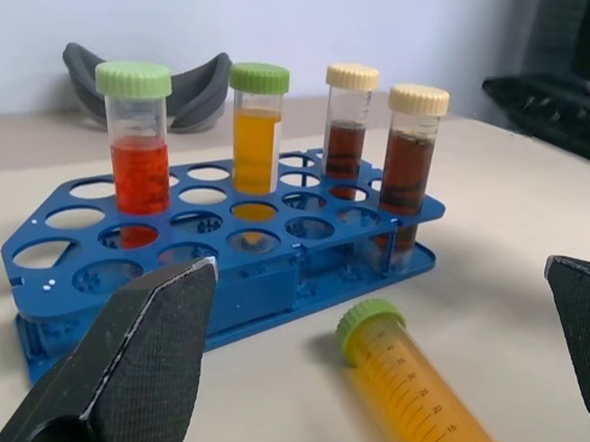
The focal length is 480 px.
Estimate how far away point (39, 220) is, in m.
0.24
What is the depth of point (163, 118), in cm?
25.3
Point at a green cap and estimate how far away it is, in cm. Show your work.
Location: (130, 80)
Opposite edges: (95, 79), (170, 79)
Size in pixels = 170 - 95 = 75 px
True size ≈ 3.5 cm
Depth = focal length * true size / size in pixels = 480 * 3.5 / 75 = 22.4 cm
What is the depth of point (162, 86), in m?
0.24
